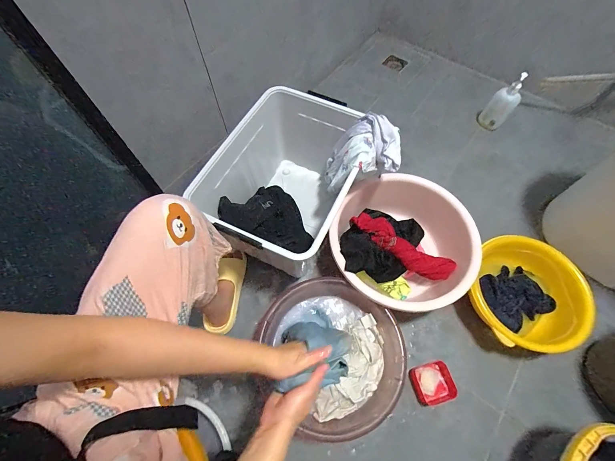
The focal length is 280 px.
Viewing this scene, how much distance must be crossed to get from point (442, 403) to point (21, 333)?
80.6 cm

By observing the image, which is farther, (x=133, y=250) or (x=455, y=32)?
(x=455, y=32)

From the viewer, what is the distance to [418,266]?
0.76m

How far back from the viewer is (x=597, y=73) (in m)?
0.99

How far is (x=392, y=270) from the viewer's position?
2.489 feet

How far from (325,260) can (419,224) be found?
0.30 m

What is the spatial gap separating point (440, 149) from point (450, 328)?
0.67 m

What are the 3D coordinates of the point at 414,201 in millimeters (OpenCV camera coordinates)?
(318, -87, 849)

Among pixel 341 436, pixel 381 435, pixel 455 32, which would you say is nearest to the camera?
pixel 341 436

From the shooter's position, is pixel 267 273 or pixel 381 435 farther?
pixel 267 273

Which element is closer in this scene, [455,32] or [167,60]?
[167,60]

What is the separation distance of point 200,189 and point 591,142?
1.46m

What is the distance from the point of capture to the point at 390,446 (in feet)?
2.19

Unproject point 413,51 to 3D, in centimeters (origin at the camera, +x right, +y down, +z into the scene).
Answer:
(46.5, -78.9, 125.0)

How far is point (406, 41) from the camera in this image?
1.24 meters

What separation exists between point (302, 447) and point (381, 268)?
47.6 centimetres

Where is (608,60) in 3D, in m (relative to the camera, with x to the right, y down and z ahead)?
(1.015, -0.573, 0.960)

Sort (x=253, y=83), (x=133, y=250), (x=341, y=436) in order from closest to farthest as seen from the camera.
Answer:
1. (x=133, y=250)
2. (x=341, y=436)
3. (x=253, y=83)

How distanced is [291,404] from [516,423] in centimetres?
64.1

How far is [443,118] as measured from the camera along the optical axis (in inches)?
46.06

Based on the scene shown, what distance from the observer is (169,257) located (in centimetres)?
40.6

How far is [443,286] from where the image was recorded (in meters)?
0.80

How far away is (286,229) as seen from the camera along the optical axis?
2.647 feet
